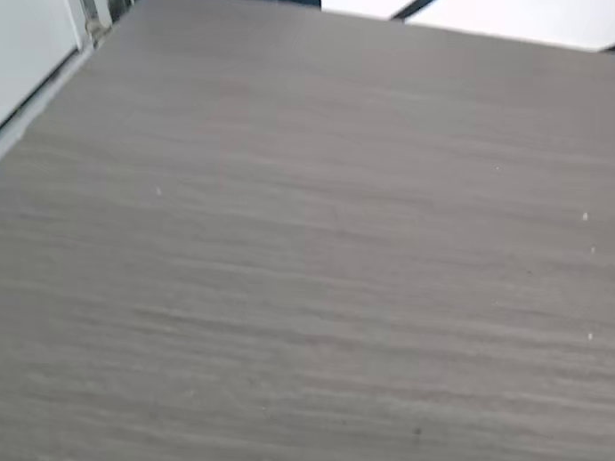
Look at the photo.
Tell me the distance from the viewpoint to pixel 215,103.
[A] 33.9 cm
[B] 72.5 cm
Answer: A
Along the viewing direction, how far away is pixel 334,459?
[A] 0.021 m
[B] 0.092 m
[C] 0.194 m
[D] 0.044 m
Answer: C
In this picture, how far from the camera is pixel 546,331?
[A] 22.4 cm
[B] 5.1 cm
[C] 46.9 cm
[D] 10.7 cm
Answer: A
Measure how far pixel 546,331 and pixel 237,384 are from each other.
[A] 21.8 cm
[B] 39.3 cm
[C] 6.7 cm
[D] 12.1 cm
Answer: D
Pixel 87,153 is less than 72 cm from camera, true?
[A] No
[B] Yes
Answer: B
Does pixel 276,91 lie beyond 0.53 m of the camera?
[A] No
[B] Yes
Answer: A
